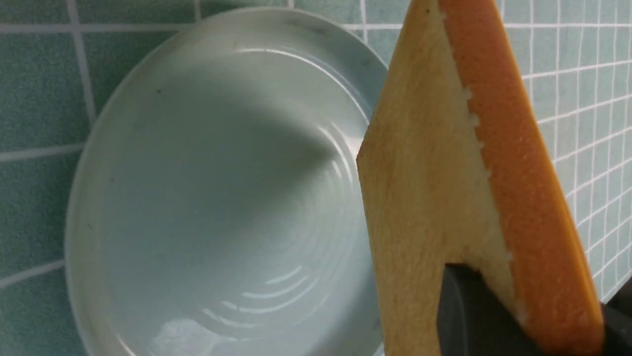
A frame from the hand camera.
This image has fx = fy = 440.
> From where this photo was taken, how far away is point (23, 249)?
roughly 14.4 cm
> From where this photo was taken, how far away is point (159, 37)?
roughly 16.4 cm
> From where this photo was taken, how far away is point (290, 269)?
roughly 20.7 cm
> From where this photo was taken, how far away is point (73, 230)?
roughly 14.5 cm
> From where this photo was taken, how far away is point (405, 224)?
roughly 14.5 cm
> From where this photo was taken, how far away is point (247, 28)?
roughly 17.2 cm
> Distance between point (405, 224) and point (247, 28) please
roughly 9.6 cm
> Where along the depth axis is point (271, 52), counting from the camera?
roughly 18.4 cm
